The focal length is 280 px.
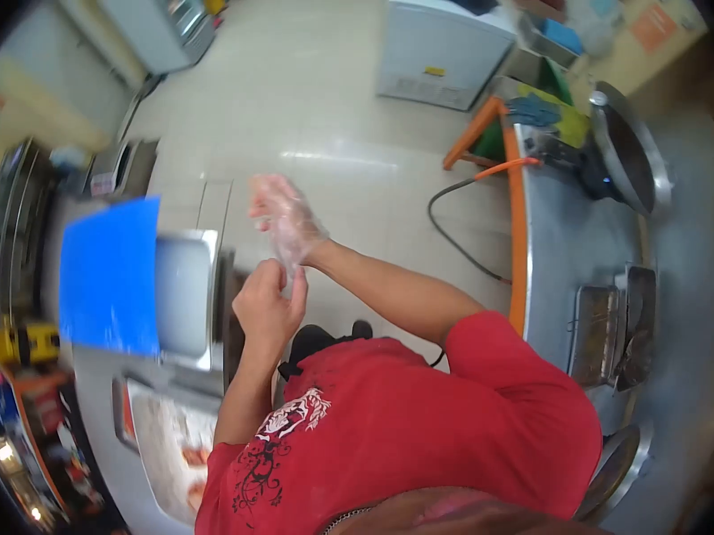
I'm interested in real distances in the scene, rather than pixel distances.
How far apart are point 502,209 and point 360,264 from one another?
1731mm

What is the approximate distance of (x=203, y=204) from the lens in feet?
4.815

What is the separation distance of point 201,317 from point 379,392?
0.471 metres

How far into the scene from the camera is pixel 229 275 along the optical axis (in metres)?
0.685

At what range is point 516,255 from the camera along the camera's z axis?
0.785 meters

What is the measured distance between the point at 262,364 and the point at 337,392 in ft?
0.343

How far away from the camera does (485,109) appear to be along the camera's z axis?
1.022 m

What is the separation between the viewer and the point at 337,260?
1.256ft

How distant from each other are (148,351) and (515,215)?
1220 millimetres

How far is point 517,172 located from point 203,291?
3.238ft

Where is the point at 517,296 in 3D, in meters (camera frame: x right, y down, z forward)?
(0.504, 0.093, 0.758)

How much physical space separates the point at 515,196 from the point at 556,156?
9.10 inches

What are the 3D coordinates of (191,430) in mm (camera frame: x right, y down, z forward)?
(-449, 441, 551)

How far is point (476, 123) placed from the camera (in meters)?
1.094

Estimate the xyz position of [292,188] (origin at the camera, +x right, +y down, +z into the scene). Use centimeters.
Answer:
(-9.6, -11.7, 39.0)

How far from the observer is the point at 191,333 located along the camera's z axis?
56.7cm

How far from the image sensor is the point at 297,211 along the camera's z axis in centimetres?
35.7

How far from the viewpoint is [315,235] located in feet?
1.219
